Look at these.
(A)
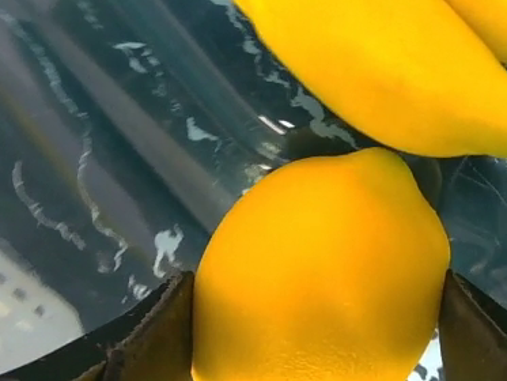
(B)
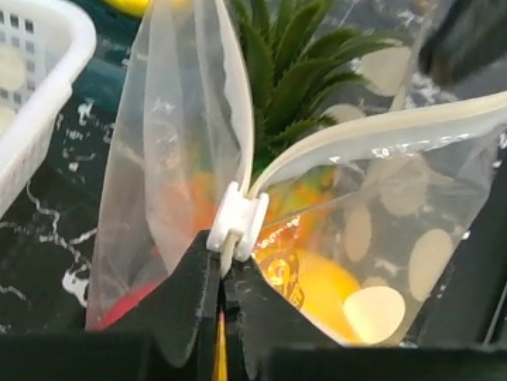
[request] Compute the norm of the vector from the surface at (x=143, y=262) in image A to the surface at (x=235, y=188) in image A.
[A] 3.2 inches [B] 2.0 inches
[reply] B
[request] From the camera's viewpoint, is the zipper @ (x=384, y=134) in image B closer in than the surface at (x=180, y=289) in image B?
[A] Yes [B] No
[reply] B
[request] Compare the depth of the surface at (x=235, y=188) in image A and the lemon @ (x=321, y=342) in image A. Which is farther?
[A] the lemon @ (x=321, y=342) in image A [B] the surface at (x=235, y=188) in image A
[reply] B
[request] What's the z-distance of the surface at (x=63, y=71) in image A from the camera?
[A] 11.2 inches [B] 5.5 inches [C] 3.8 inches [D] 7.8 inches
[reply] D
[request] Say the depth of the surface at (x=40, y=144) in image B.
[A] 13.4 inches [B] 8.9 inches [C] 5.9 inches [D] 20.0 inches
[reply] A
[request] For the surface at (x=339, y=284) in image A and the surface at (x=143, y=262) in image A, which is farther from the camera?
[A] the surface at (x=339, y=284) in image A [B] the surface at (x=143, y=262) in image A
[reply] B
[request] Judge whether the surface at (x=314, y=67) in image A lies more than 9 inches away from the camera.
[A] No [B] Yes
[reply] A
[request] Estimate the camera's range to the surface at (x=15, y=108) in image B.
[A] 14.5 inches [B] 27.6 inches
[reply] A
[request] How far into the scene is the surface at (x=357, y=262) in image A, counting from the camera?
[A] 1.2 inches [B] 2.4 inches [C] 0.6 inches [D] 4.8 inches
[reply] D
